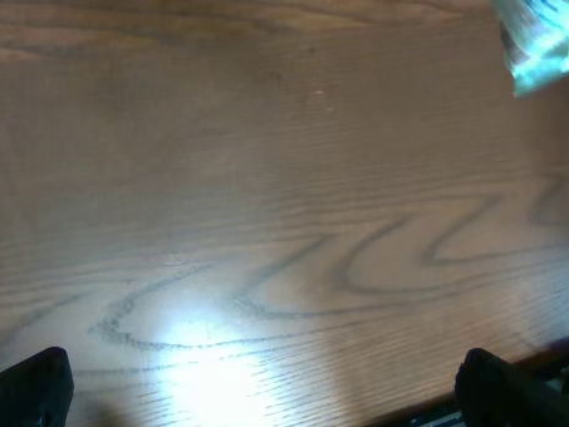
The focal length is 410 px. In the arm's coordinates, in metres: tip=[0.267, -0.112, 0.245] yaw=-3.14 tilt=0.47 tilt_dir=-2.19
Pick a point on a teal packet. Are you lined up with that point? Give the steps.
Teal packet: at (558, 32)
Going straight down, the gripper lands at: (173, 242)
Offset right in the image ≈ 0.127 m
Offset up in the image ≈ 0.105 m
Image right, in the arm's axes = (cos(yaw), sin(yaw)) = (cos(-3.14), sin(-3.14)) = (-1.000, -0.002)
Image up, in the arm's axes = (-sin(yaw), cos(yaw)) = (0.002, -1.000)
Move = offset right × image right + offset up × image up = 0.127 × (-1.000, -0.002) + 0.105 × (0.002, -1.000) = (-0.127, -0.105) m
Goal = tip + move = (0.267, -0.112) + (-0.127, -0.105) = (0.140, -0.217) m
Distance to move = √((-0.127)² + (-0.105)²) = 0.165 m
Lined up (within 0.02 m)? 0.165 ≥ 0.02, so no
